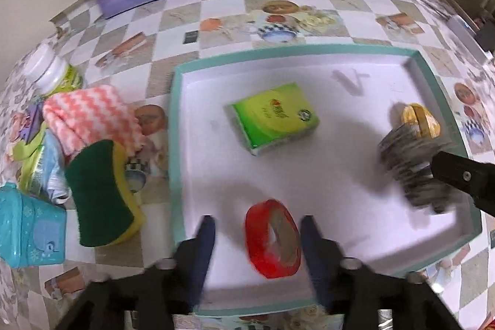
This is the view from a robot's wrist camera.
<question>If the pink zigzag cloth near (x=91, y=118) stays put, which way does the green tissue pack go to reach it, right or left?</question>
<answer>left</answer>
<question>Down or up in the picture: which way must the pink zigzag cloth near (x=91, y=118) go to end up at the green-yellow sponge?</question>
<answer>down</answer>
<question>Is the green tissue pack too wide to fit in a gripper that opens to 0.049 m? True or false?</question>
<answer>true</answer>
